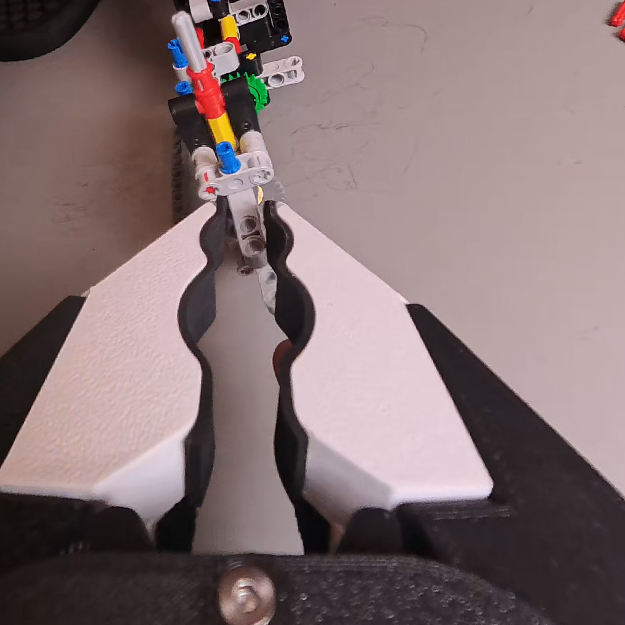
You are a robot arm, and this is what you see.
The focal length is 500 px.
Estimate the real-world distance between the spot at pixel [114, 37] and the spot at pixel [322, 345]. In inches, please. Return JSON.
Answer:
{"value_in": 14.4}
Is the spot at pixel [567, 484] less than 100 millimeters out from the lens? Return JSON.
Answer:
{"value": true}
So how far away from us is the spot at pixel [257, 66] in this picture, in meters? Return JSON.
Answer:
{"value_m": 0.198}
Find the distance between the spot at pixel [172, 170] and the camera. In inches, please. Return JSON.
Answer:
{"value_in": 10.6}
